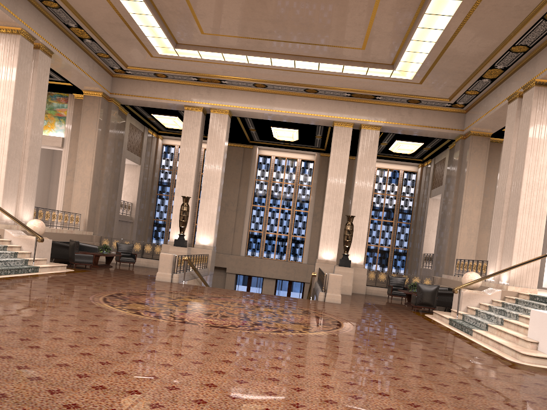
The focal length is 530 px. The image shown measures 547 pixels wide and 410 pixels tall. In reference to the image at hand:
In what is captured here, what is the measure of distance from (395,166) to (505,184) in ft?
42.2

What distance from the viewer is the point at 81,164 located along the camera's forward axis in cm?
2021

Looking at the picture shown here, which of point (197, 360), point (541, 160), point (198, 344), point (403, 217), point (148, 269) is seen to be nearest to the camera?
point (197, 360)

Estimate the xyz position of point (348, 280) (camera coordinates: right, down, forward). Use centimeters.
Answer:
(264, 265, 1842)

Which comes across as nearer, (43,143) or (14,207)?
(14,207)

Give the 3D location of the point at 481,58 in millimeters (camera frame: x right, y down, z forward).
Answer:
(5846, -4080, 15433)

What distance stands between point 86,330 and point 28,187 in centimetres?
1031

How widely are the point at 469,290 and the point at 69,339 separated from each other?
10.5 metres

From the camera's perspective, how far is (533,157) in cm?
1366

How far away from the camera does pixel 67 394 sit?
411cm

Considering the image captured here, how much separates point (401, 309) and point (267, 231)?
13.1 m

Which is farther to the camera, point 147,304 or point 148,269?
point 148,269

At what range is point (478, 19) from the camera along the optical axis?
13138 mm

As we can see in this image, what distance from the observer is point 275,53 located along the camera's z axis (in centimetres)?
1735

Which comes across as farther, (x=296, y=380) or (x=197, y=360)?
(x=197, y=360)

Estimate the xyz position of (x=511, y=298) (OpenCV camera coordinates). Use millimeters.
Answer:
(5867, 2316, 12995)

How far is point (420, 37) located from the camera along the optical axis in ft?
47.7

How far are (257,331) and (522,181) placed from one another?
28.9 ft

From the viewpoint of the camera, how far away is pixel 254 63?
18121 millimetres

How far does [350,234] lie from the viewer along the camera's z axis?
1875cm

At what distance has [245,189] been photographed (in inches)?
1076

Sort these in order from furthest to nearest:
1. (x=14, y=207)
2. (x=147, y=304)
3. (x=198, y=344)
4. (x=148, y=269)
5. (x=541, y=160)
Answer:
(x=148, y=269)
(x=14, y=207)
(x=541, y=160)
(x=147, y=304)
(x=198, y=344)

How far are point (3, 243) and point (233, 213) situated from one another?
46.7 ft
